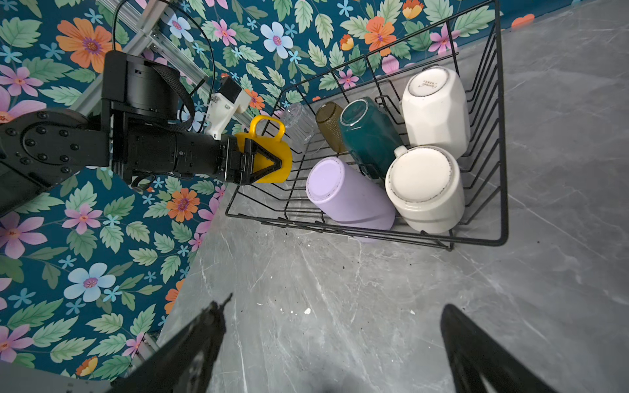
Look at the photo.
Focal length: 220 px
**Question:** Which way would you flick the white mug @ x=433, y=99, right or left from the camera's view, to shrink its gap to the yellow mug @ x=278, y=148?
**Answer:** Left

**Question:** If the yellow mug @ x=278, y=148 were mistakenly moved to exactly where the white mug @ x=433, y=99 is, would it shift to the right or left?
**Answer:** Right

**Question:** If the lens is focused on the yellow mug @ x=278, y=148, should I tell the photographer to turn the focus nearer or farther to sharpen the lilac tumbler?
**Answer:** Nearer

